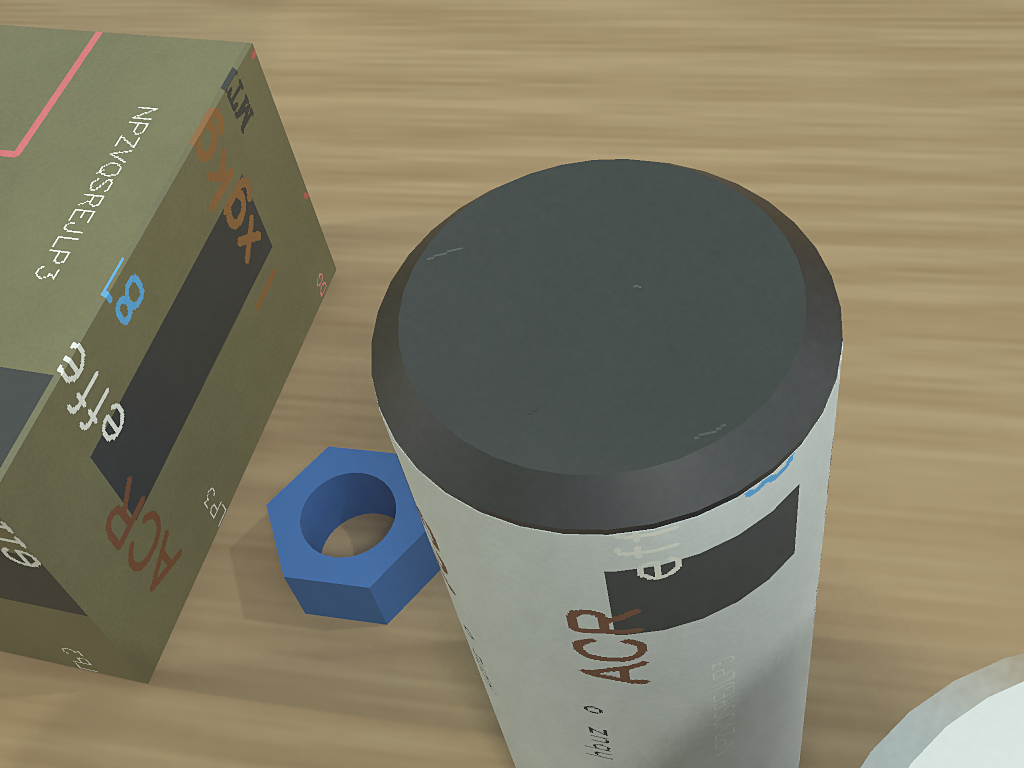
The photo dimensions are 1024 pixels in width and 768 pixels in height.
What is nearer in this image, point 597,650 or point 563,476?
point 563,476

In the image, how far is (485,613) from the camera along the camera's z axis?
15.9cm

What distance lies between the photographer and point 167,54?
0.912 ft

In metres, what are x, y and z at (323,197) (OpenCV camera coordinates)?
(-0.051, -0.051, 0.354)

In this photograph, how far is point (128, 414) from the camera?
25.1 cm

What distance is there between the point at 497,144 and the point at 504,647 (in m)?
0.216

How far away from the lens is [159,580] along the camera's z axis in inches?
10.66

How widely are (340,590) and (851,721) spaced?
0.103m

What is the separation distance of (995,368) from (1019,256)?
0.113ft

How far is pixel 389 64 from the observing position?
383 mm

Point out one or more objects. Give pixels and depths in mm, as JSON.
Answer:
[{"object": "nut", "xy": [334, 503], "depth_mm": 284}]

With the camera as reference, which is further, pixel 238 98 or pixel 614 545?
pixel 238 98

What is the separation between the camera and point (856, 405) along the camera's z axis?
290mm

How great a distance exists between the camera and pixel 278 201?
29.9 cm

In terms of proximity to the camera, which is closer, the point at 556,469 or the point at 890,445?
the point at 556,469

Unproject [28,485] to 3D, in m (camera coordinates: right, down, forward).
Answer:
(-0.083, 0.018, 0.224)

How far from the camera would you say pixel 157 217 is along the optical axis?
0.251m

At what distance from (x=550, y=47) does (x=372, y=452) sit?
15.5cm
